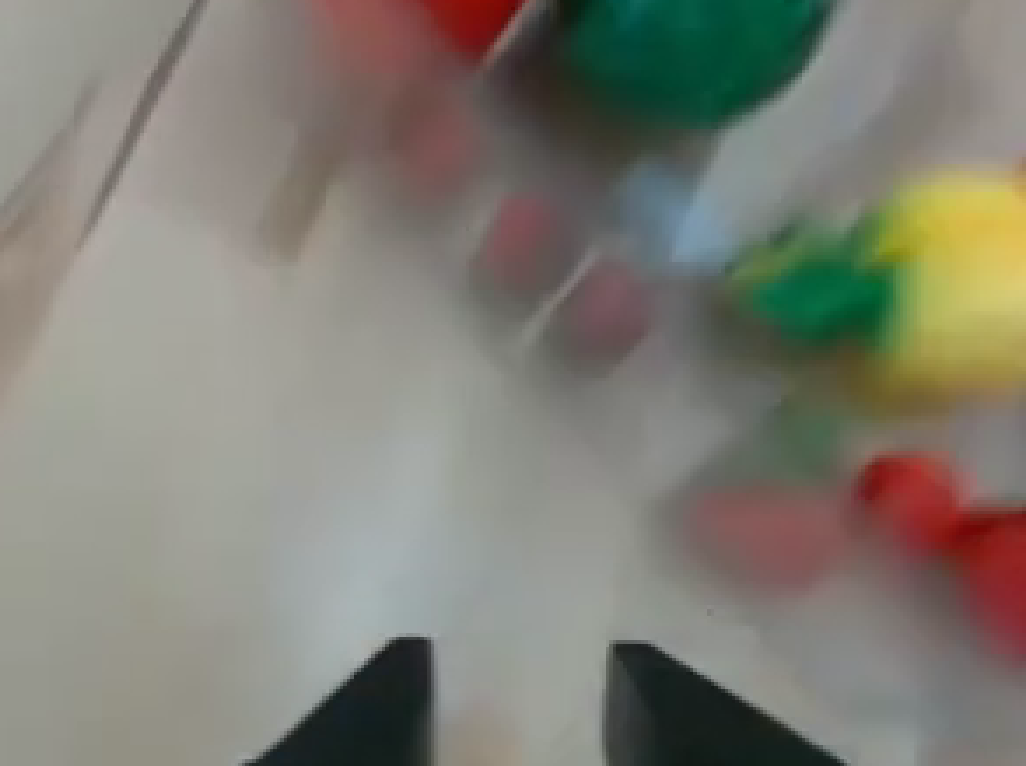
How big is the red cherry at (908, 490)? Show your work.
Real size ≈ 2.2 cm
Edge pixels: (908, 452), (908, 547)
Size in pixels = 547 - 452 = 95 px
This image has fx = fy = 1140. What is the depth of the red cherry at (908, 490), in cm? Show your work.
Depth = focal length * real size / size in pixels = 1140 * 2.2 / 95 = 26.4 cm
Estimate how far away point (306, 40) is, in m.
0.268
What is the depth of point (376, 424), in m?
0.256
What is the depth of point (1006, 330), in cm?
24.1
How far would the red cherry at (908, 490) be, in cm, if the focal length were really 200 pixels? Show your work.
Depth = focal length * real size / size in pixels = 200 * 2.2 / 95 = 4.6 cm
